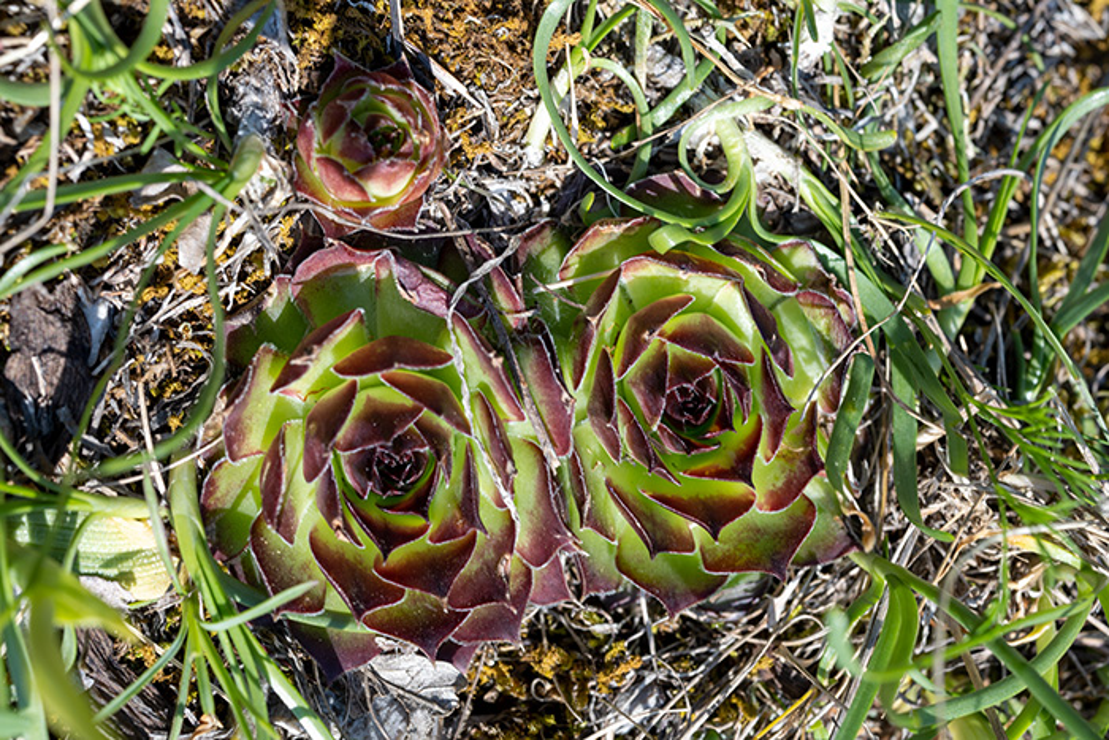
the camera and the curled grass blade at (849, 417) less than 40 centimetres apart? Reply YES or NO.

YES

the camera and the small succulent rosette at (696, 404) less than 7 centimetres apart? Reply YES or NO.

NO

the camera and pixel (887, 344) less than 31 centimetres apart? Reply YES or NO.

YES

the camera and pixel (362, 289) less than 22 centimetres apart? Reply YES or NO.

YES

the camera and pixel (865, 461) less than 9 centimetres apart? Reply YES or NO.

NO

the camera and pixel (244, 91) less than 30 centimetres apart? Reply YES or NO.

YES

